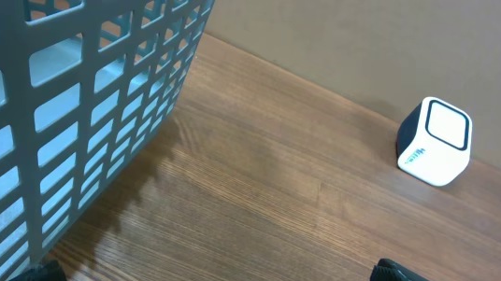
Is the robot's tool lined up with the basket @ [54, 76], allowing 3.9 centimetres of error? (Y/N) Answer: N
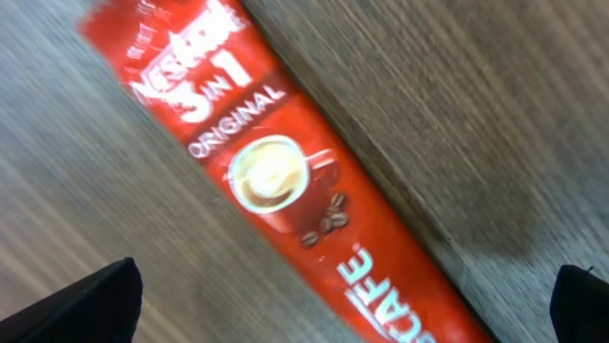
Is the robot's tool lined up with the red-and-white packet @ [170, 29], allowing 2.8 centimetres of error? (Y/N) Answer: N
